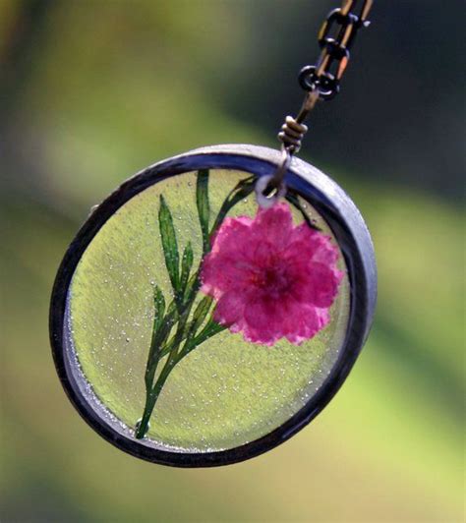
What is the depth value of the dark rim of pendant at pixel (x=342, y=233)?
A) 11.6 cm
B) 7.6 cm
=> A
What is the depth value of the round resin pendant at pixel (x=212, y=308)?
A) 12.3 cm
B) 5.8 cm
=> A
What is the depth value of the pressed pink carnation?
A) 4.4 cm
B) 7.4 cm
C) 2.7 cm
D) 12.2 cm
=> D
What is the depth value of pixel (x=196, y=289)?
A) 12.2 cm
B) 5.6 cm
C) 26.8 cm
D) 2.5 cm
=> A
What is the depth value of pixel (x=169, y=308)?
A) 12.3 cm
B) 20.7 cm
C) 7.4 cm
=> A
